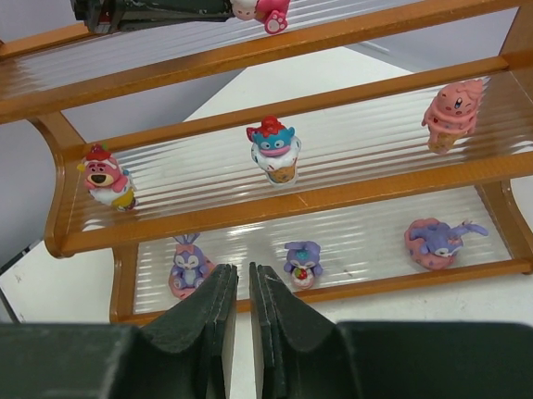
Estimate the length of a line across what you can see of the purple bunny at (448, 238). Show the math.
Real span: about 3.2 cm
Opposite edges: (448, 226), (449, 255)
Span in pixels = sqrt((449 - 448)^2 + (255 - 226)^2) = 29 px
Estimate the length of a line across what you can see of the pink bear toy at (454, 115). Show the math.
Real span: about 3.7 cm
Opposite edges: (427, 110), (475, 120)
Span in pixels = sqrt((475 - 427)^2 + (120 - 110)^2) = 49 px
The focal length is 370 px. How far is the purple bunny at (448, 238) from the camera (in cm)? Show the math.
Depth = focal length * real span / span in pixels = 370 * 3.2 / 29 = 40.8 cm
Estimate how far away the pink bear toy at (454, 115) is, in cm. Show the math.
Depth = focal length * real span / span in pixels = 370 * 3.7 / 49 = 27.9 cm
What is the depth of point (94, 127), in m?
0.585
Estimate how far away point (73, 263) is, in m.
0.541
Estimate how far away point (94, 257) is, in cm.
53.8
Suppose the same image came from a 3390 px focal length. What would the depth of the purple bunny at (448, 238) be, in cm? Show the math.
Depth = focal length * real span / span in pixels = 3390 * 3.2 / 29 = 374.1 cm
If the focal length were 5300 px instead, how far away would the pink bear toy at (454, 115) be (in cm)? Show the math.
Depth = focal length * real span / span in pixels = 5300 * 3.7 / 49 = 400.2 cm
